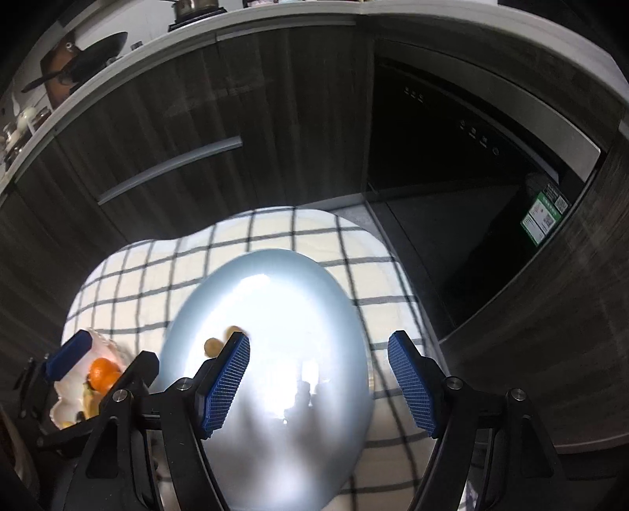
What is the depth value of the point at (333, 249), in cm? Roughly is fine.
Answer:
31 centimetres
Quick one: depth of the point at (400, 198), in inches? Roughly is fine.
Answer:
25 inches
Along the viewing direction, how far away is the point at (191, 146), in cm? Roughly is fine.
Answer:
58 centimetres
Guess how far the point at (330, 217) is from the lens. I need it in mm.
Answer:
338 millimetres
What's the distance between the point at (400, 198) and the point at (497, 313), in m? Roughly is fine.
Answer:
0.42 metres
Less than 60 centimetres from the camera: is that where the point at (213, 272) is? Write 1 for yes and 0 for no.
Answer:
1
